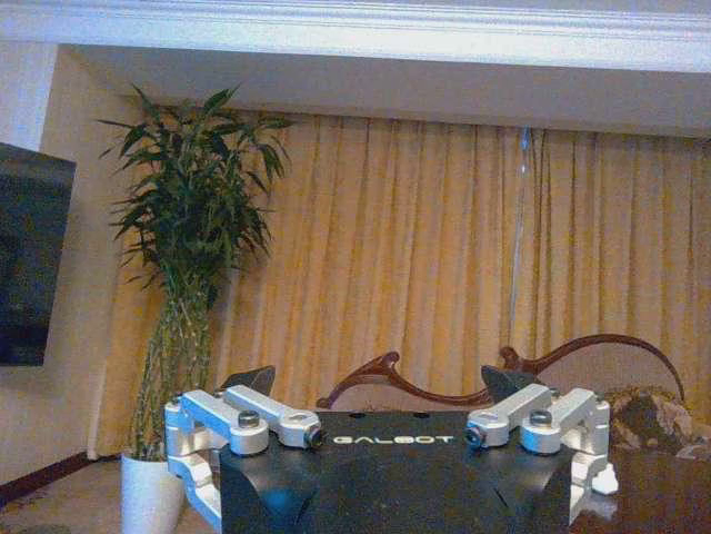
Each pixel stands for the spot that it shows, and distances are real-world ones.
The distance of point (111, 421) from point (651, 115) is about 3.65 m.
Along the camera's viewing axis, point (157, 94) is 2.66 m out.
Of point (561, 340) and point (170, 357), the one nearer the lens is point (170, 357).
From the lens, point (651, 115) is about 2.39 m away.
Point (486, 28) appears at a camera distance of 2.03 m.
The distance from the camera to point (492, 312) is 2.62 m.
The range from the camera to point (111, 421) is 2.70 m.
